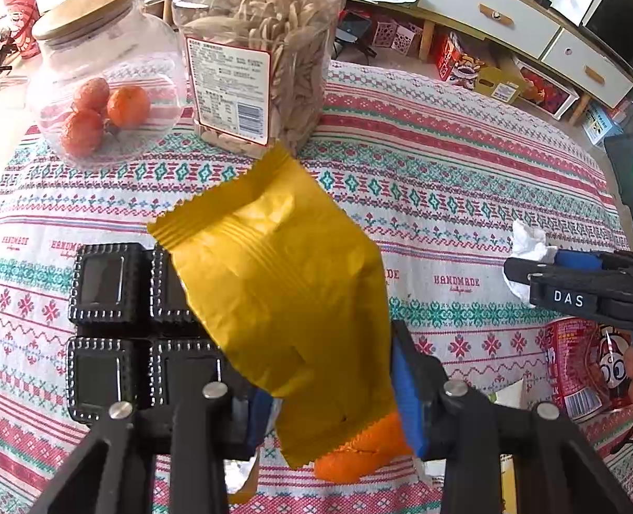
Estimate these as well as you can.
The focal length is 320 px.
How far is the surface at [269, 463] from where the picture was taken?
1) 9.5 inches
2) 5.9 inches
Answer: 2
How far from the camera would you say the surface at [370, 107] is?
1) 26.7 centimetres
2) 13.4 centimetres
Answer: 1
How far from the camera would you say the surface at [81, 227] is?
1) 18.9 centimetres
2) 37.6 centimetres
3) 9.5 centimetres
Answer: 1
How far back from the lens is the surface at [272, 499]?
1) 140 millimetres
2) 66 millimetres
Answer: 1
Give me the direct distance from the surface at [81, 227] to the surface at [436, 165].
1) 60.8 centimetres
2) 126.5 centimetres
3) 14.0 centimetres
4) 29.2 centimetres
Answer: 4
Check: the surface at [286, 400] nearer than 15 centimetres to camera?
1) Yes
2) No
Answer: 1
